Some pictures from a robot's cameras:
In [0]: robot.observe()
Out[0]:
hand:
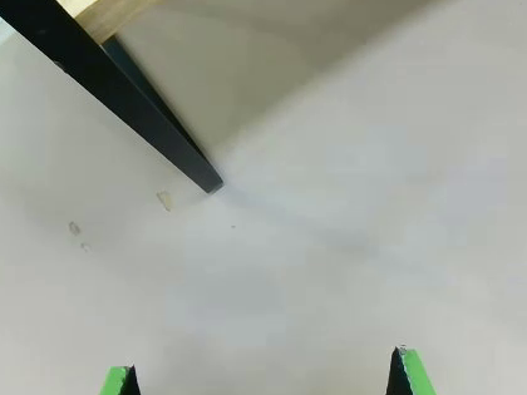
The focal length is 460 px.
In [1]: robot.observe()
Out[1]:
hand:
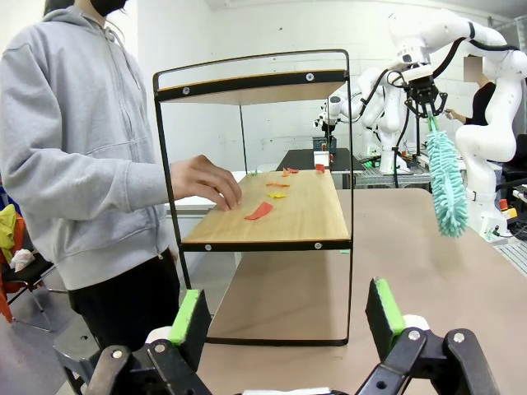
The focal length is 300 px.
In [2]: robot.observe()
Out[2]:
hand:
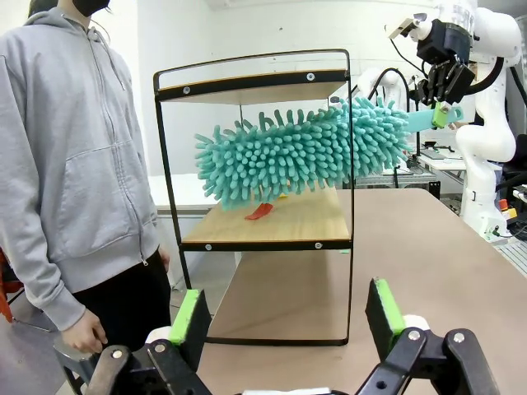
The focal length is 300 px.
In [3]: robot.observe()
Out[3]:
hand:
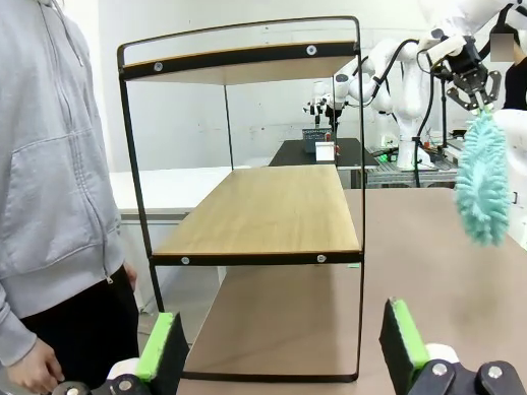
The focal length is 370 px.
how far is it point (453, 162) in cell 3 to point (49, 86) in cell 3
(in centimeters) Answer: 217.0
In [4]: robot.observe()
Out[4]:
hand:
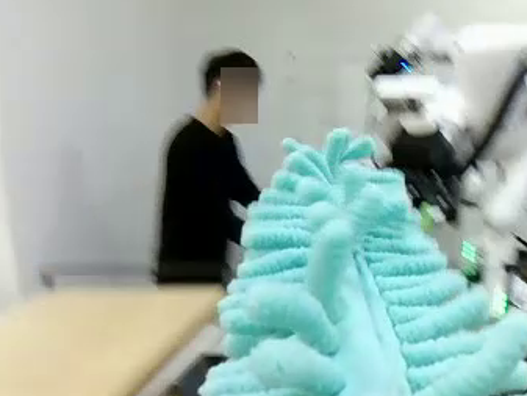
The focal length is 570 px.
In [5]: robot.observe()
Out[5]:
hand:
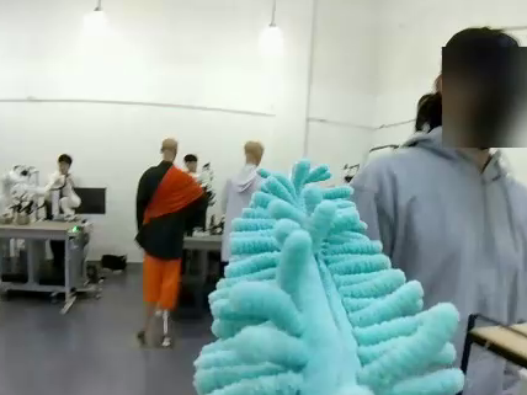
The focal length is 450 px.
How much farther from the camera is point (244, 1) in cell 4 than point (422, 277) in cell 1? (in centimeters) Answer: 286.0
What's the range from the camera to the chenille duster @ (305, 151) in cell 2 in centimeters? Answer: 34.1
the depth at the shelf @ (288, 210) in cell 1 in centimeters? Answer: 42.1
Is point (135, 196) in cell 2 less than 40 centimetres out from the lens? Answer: no
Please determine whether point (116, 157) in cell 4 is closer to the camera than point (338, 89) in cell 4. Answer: yes
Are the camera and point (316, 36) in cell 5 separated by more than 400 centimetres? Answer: yes
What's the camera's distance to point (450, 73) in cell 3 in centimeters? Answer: 66.5
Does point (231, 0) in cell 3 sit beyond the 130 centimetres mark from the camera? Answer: yes
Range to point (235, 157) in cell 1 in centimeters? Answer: 350.7
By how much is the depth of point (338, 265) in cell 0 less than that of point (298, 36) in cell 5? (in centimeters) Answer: 548.6
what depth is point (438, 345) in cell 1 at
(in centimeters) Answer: 8.4
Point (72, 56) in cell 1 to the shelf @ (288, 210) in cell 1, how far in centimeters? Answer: 46.6
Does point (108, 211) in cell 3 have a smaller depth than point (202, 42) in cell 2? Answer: yes
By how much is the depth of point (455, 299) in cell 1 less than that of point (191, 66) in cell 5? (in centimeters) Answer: 507.4
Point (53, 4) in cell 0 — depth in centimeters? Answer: 8.6
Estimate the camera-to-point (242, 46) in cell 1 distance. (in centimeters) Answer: 324.5
